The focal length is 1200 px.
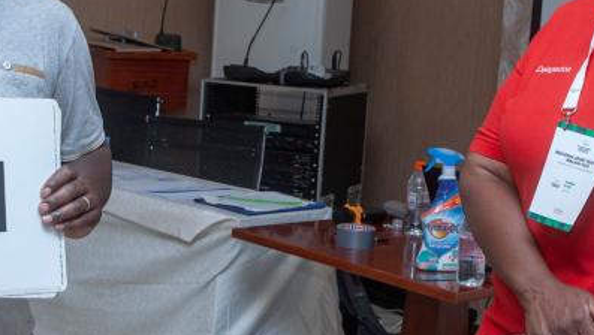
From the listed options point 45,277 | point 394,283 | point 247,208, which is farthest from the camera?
point 247,208

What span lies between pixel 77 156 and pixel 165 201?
6.15ft

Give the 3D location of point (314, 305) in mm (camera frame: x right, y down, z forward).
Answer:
(54, 422, 3703)

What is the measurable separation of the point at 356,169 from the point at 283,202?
6.82ft

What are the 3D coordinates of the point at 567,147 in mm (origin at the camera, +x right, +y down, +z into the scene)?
(385, -29, 1725)

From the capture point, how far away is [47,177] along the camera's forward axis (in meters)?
1.55

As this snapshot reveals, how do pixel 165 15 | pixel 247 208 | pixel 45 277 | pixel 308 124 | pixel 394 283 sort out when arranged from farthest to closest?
1. pixel 165 15
2. pixel 308 124
3. pixel 247 208
4. pixel 394 283
5. pixel 45 277

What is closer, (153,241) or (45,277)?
(45,277)

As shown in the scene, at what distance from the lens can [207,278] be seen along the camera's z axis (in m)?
3.49

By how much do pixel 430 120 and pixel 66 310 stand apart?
2.54m

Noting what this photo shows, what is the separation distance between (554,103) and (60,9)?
74 cm

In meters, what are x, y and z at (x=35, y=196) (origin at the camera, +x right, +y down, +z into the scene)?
(-0.34, 0.04, 1.54)

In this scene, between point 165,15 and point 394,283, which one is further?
point 165,15

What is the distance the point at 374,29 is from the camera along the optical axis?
6.13 meters

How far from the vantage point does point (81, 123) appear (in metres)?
1.72

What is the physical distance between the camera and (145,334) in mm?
3633

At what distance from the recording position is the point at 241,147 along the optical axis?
13.4 feet

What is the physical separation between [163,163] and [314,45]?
4.97 ft

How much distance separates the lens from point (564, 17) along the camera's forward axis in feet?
6.29

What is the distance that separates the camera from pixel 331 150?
17.6 ft

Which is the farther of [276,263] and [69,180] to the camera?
[276,263]

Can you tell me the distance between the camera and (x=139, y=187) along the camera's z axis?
3.78 meters

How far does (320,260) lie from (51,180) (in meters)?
1.58
